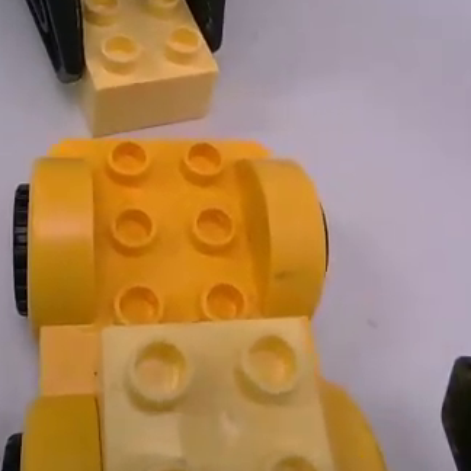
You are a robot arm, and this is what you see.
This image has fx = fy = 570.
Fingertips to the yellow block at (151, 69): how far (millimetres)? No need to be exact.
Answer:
Around 77 mm
